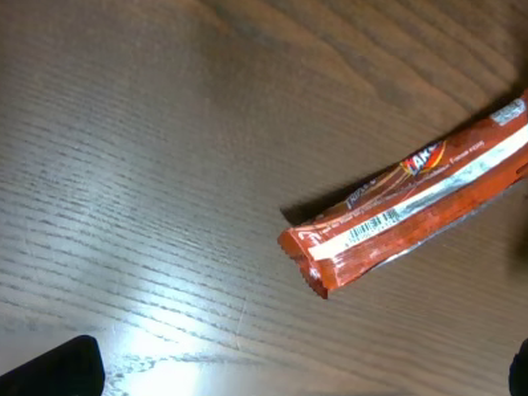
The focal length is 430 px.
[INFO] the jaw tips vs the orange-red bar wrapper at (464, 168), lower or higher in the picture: lower
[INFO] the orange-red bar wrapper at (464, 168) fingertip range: 7.3 inches
